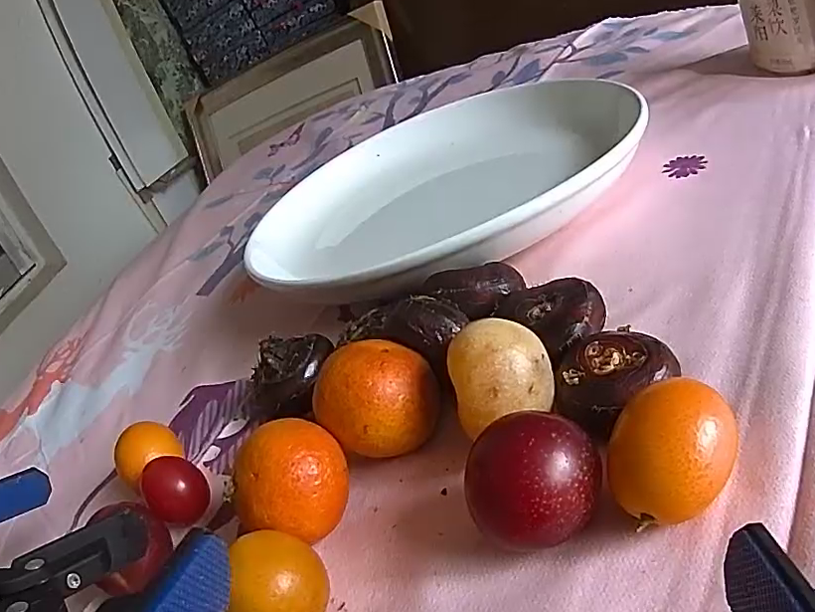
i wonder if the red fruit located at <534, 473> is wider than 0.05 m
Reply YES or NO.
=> NO.
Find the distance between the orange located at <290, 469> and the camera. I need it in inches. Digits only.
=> 7.4
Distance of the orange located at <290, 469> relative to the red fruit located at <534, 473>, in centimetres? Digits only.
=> 8.2
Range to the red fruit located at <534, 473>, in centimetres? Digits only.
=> 15.7
